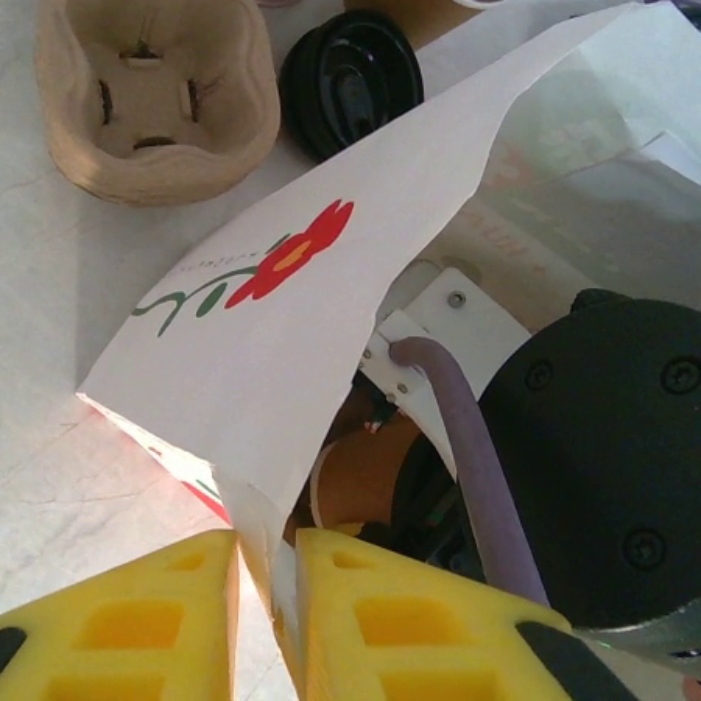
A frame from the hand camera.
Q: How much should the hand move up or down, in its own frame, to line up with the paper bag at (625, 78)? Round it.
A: 6 centimetres up
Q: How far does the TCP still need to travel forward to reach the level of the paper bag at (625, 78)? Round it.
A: 7 centimetres
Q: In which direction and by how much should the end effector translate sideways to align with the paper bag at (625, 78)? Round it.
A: 8 centimetres to the right
